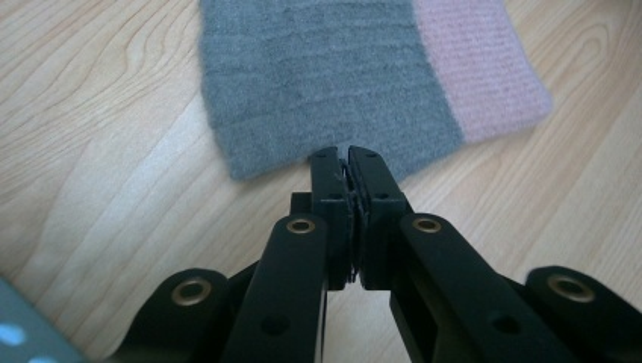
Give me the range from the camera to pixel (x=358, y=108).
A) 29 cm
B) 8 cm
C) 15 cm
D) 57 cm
C)
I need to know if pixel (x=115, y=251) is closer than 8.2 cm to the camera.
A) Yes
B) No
B)
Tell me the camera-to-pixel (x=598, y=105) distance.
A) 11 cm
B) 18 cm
B)
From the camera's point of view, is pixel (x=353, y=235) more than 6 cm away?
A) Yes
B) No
A)
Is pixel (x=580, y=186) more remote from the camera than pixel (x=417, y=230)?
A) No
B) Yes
B)
